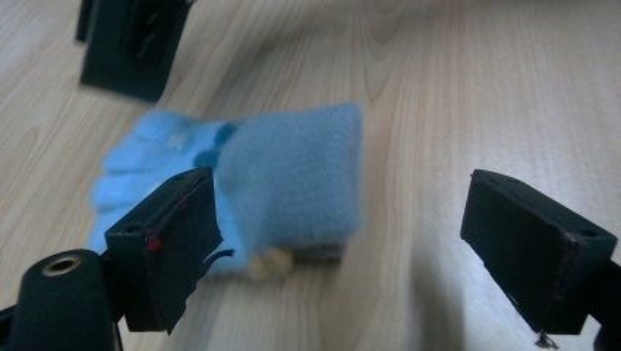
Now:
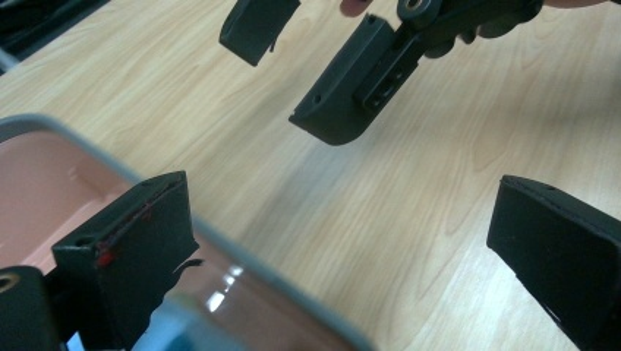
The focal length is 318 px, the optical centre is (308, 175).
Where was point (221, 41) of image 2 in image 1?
moved
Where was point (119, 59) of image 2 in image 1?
out of view
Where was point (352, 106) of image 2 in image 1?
moved
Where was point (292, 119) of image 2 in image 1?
moved
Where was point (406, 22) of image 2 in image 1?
moved
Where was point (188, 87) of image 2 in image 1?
out of view
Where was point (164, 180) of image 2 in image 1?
on the gripper
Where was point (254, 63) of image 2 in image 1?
moved
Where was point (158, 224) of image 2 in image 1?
on the gripper
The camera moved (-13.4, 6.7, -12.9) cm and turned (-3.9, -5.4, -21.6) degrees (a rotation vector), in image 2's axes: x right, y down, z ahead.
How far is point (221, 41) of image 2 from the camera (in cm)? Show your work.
Same point in image 1: it moved, so can't triangulate
Depth by eye ≈ 15.5 cm
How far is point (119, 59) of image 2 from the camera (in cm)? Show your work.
Same point in image 1: out of view, so can't triangulate
Depth by eye ≈ 34.3 cm
